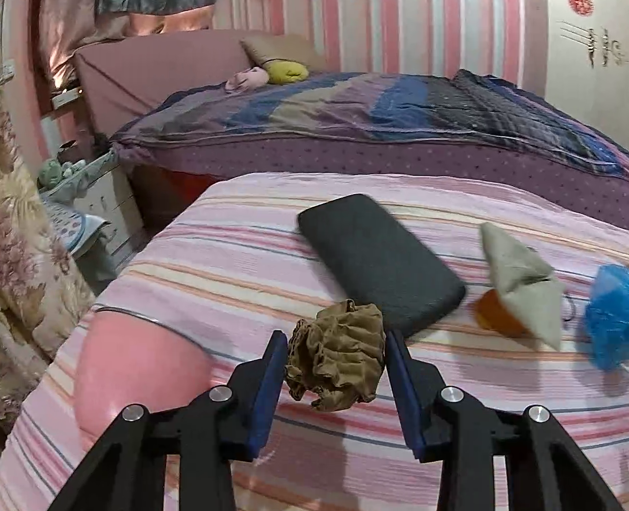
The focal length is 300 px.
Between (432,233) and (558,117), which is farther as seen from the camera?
(558,117)

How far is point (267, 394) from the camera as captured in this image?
8.3cm

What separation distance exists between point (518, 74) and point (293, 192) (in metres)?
2.654

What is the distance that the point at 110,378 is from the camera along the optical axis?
0.104m

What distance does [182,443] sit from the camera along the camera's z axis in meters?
0.055

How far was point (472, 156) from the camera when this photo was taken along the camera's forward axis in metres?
0.639

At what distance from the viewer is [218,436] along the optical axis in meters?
0.062

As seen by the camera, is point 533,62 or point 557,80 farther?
point 533,62

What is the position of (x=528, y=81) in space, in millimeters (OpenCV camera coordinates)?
(1672, -1421, 1634)

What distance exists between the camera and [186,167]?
0.973 metres

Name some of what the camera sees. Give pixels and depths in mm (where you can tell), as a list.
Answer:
- beige cloth (522,271): 155 mm
- black case (378,261): 222 mm
- crumpled blue plastic bag (619,315)
- pink striped bed (287,488): 117 mm
- crumpled brown paper wad (337,356): 105 mm
- pink mug (135,372): 109 mm

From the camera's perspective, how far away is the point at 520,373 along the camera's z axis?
0.484 ft

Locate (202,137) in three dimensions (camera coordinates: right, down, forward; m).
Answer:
(-0.376, -0.392, 0.894)

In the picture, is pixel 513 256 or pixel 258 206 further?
pixel 258 206

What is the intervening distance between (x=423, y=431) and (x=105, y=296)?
288mm

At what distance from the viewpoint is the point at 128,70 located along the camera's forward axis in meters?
1.088

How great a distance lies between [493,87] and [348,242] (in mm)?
1993

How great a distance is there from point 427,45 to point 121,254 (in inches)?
103.10
